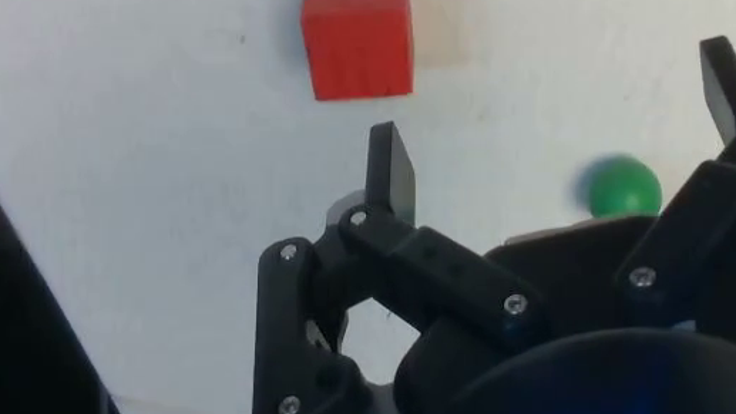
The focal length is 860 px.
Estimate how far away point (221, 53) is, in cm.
47.2
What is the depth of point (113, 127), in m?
0.50
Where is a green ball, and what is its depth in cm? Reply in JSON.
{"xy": [619, 187], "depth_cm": 49.4}
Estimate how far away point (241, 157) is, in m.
0.52
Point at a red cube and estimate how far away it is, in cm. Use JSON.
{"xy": [358, 27], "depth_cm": 40.6}
